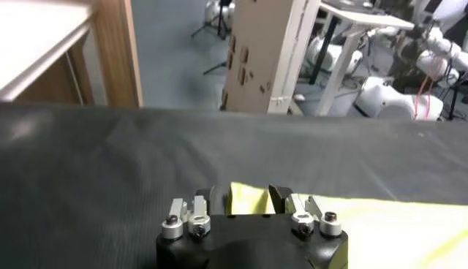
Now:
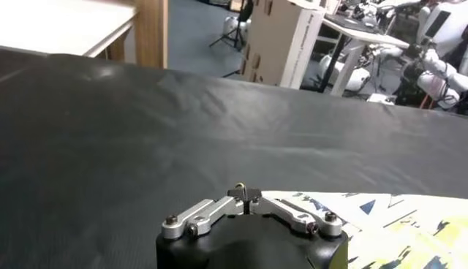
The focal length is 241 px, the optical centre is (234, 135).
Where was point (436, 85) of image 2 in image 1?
[436, 65]
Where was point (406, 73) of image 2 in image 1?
[404, 53]
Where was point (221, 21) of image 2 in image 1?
[201, 8]
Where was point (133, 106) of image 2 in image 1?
[58, 201]
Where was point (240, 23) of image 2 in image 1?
[222, 8]
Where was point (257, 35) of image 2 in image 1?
[243, 26]
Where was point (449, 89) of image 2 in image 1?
[451, 69]
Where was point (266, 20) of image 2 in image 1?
[253, 8]
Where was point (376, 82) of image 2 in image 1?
[368, 63]
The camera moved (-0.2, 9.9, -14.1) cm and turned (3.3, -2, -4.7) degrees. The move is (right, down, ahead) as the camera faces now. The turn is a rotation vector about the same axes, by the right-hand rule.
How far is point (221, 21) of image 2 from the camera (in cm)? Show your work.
Same point in image 1: (201, 8)
Lens distortion: small
Without the rotation = (201, 8) rotated by (-3.3, 2, 4.7) degrees = (220, 24)
Parallax in y = 24 - 21 = 3 px, too small to triangulate
Estimated depth ≈ 440.0 cm
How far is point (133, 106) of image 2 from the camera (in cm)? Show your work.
Same point in image 1: (58, 201)
Lens distortion: small
Without the rotation = (58, 201) rotated by (-3.3, 2, 4.7) degrees = (63, 200)
Parallax in y = 200 - 106 = 94 px
Pixels from centre = 200 - 135 = 65 px
Depth = (focal length × move down - pixels from centre × move ahead) / parallax = (241 × 9.9 - 65 × (-14.1)) / 94 = (2385.9 - (-916.5)) / 94 = 3302.4 / 94 = 35.1 cm
